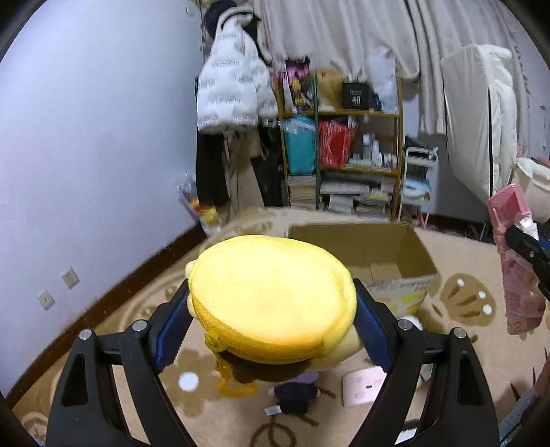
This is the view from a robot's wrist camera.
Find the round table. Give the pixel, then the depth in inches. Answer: no round table in view
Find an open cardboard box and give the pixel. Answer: (406, 254)
